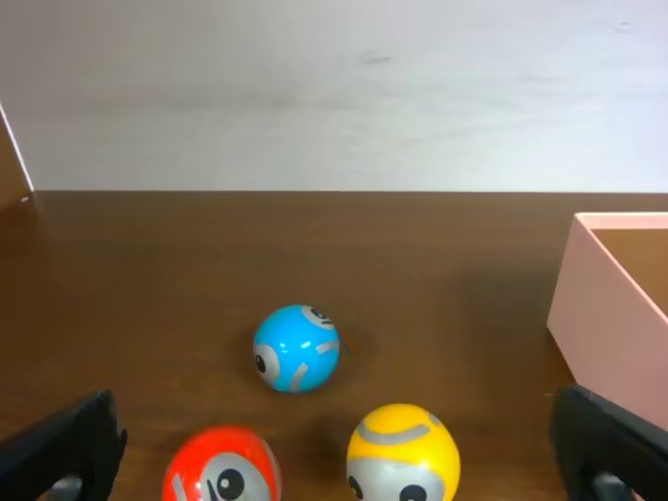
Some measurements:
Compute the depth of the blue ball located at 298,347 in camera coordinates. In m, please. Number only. 0.293
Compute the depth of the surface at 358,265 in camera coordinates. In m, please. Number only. 0.467
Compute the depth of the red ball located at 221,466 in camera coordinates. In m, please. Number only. 0.209
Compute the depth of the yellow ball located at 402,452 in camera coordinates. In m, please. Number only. 0.215
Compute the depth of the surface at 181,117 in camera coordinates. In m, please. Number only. 0.612
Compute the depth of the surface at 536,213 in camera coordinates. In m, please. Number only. 0.549
